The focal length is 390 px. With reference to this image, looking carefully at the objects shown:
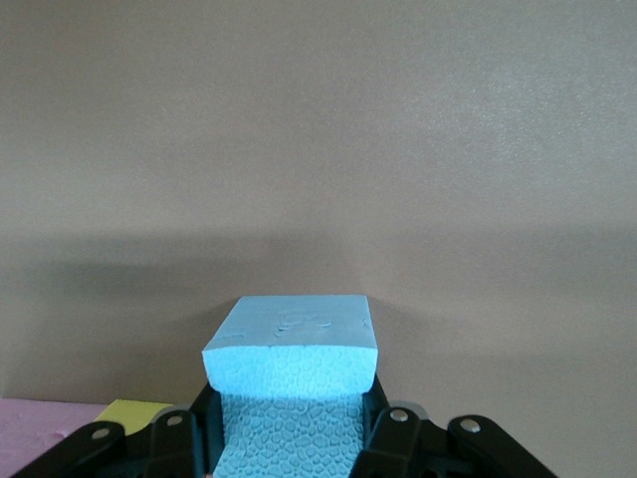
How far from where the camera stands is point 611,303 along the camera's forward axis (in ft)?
0.579

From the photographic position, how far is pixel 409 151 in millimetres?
172

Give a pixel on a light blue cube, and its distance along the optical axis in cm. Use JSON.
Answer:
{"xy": [293, 344], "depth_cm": 12.5}

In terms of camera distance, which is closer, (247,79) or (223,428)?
(223,428)

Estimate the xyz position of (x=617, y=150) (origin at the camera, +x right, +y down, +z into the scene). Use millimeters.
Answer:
(130, -39, 168)

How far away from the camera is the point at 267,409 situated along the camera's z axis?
0.416ft

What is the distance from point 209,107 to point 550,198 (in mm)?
160

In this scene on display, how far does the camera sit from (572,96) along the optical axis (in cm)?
16.6

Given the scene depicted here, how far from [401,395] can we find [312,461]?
75mm

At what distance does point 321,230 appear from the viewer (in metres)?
0.179

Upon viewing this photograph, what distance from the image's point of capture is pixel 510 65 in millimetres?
165

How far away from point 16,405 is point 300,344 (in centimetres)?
17.7

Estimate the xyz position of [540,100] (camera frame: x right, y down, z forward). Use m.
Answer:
(0.096, -0.061, 0.167)

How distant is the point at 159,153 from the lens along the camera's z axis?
17.9 cm

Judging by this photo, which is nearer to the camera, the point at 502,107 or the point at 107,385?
the point at 502,107

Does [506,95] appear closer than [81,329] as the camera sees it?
Yes

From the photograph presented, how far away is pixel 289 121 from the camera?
0.568ft

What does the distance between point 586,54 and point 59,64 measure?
0.235 meters
